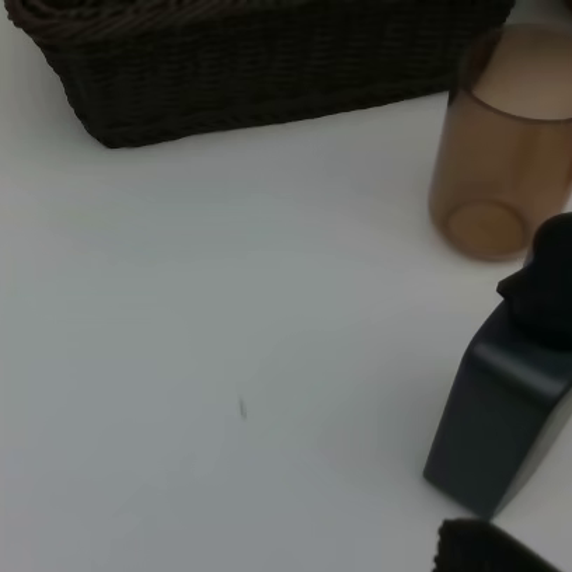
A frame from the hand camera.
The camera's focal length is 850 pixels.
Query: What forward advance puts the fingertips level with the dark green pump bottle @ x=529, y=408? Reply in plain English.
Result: Only counting the approach direction, the dark green pump bottle @ x=529, y=408 is forward of the fingertip plane by 14.8 centimeters.
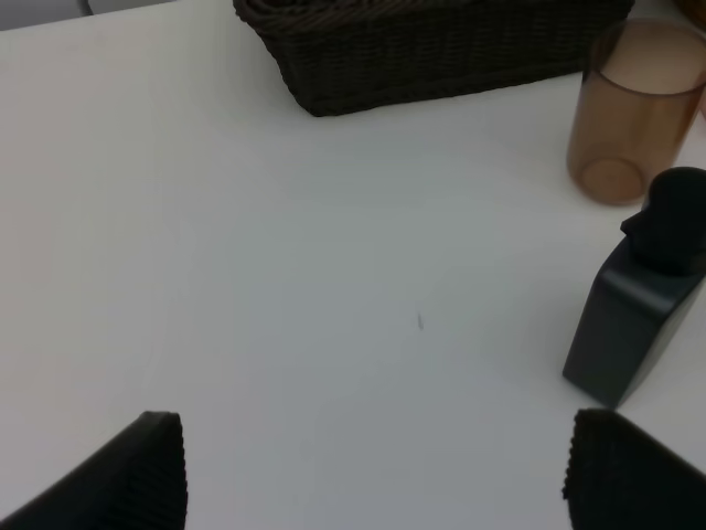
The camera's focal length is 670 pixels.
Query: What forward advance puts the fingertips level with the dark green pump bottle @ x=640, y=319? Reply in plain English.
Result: Only counting the approach direction, the dark green pump bottle @ x=640, y=319 is forward of the fingertip plane by 14.9 centimeters.
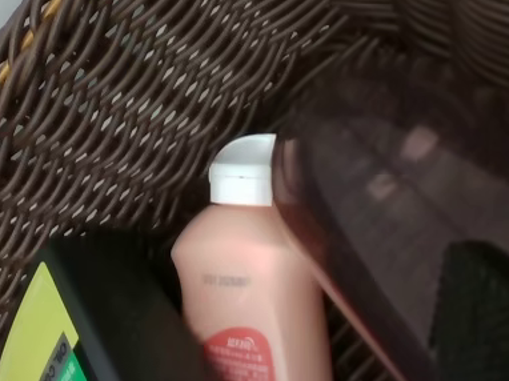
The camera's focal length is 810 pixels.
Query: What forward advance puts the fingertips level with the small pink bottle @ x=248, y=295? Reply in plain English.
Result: Only counting the approach direction, the small pink bottle @ x=248, y=295 is forward of the fingertip plane by 7.8 centimeters.
